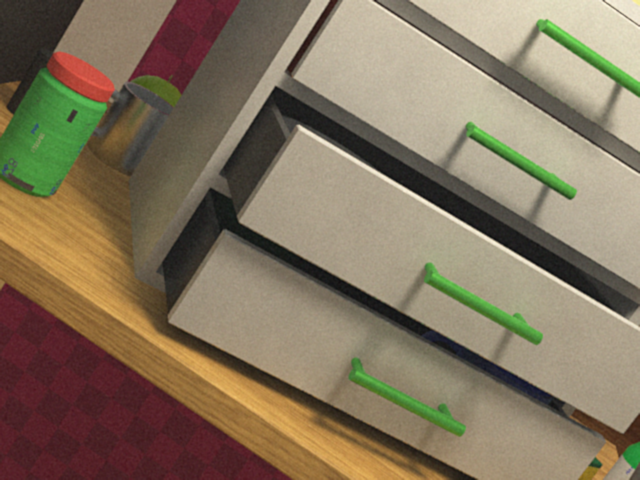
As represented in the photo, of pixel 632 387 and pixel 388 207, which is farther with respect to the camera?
pixel 632 387

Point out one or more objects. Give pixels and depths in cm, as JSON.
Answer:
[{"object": "mug", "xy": [129, 127], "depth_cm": 126.0}]

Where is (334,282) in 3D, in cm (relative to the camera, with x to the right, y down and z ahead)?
(1.5, 4.3, 124.8)

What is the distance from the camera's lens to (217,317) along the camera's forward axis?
0.96 m

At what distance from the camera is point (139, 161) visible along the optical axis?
1.28 m

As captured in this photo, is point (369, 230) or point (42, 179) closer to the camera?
point (369, 230)

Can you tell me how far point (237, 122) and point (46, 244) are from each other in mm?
182

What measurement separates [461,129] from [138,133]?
387mm

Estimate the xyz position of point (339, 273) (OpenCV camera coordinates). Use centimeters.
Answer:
(1.5, 2.6, 95.0)

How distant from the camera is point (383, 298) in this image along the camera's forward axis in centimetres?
96.4

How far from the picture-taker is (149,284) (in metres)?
1.04

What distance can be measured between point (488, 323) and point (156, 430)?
1054 millimetres

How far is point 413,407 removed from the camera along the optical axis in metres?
0.98

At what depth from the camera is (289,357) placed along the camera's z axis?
0.98 m

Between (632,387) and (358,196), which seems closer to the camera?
(358,196)

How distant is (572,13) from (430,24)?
11.6 cm

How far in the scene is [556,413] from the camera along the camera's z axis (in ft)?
3.43

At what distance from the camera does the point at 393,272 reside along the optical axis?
37.69 inches
